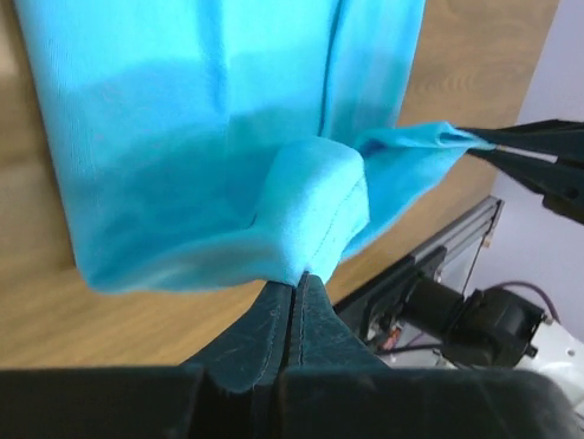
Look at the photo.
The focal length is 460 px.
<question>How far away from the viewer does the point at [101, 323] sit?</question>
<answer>Approximately 21.1 centimetres</answer>
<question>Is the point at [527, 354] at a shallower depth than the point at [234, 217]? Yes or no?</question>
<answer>No</answer>
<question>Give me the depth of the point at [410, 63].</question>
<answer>Approximately 31.2 centimetres</answer>
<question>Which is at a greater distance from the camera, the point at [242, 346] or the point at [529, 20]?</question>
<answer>The point at [529, 20]</answer>
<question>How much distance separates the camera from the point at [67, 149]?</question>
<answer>Approximately 16.1 centimetres</answer>
